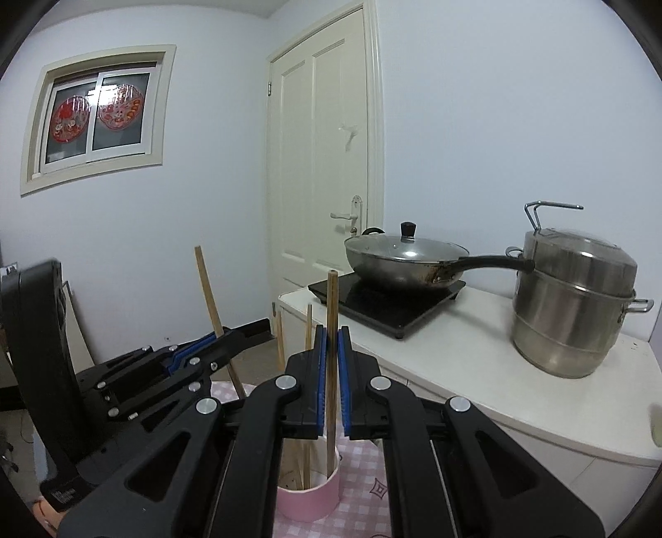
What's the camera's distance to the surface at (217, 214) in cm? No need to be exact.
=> 147 cm
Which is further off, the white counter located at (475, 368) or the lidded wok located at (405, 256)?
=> the lidded wok
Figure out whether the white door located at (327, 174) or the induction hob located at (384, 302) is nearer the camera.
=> the induction hob
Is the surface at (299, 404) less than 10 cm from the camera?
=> yes
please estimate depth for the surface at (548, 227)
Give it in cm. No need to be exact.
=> 51 cm
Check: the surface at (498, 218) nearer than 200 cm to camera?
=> yes
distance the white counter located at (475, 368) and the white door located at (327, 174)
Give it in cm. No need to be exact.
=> 102 cm
